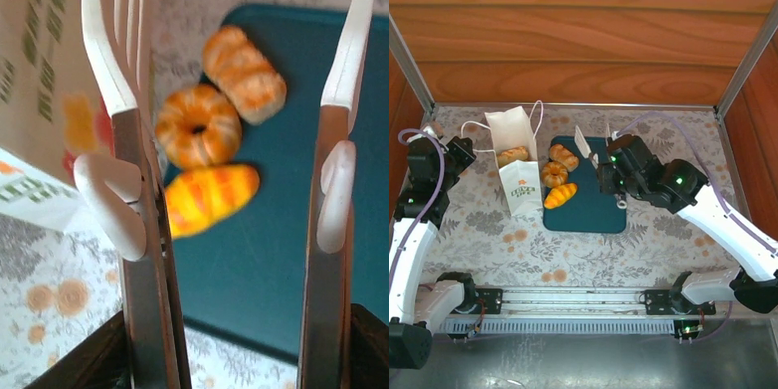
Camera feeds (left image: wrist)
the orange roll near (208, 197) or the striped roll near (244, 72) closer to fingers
the orange roll
